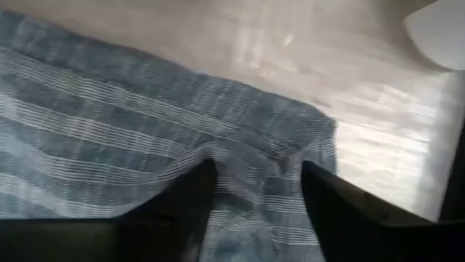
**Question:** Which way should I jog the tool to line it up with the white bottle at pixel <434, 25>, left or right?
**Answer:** Right

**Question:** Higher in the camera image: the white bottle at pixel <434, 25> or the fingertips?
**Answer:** The white bottle at pixel <434, 25>

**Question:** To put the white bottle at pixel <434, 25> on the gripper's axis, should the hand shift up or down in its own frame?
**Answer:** Up

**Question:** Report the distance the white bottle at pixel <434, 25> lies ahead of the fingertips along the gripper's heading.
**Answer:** 2.3 cm

